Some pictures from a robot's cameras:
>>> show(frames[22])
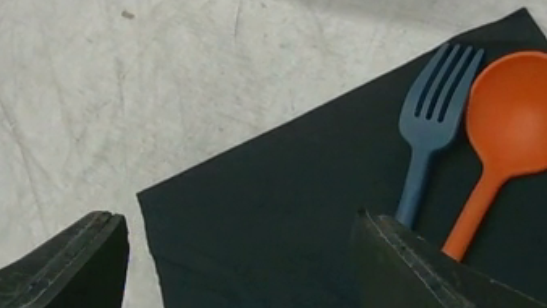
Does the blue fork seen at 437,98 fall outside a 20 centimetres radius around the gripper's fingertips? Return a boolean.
False
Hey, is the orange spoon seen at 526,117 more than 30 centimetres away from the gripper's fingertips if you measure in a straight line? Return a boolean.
False
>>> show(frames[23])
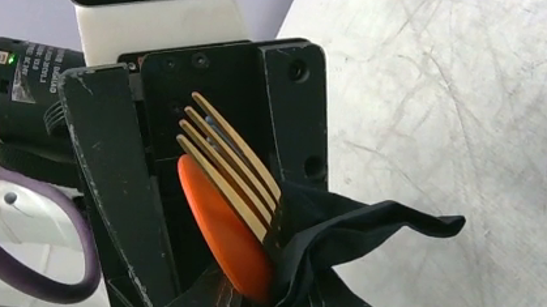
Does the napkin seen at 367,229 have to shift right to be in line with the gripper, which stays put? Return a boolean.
False
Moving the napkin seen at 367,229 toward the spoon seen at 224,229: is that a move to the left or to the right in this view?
Left
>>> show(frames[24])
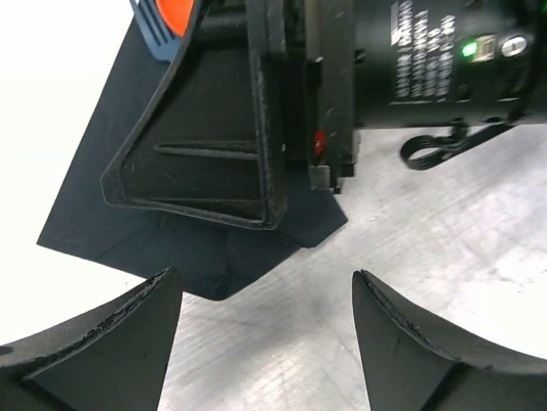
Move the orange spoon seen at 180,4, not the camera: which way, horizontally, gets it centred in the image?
Right
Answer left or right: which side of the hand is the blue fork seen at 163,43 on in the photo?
Left
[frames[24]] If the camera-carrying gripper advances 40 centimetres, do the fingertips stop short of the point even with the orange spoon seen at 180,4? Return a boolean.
False
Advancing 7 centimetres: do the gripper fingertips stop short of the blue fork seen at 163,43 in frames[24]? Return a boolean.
True
